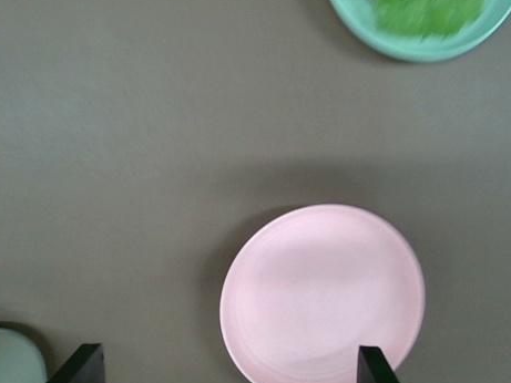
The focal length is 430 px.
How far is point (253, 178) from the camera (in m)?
0.41
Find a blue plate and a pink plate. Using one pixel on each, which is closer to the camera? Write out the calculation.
Blue plate: at (350, 0), depth ≈ 38.3 cm
Pink plate: at (326, 282), depth ≈ 42.6 cm
Compare the depths: 38.3 < 42.6
Closer to the camera: blue plate
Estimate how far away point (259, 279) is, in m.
0.42
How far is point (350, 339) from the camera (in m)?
0.44
